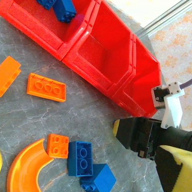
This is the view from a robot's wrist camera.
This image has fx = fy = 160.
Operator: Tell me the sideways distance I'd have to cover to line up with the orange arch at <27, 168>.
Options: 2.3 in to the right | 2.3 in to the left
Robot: 2.3 in to the left
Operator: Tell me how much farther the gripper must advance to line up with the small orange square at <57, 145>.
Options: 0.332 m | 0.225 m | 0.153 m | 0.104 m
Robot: 0.104 m
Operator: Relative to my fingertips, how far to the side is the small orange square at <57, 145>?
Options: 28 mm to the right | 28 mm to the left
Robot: 28 mm to the left
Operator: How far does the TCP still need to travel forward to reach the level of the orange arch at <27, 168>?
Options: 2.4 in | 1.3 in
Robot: 2.4 in
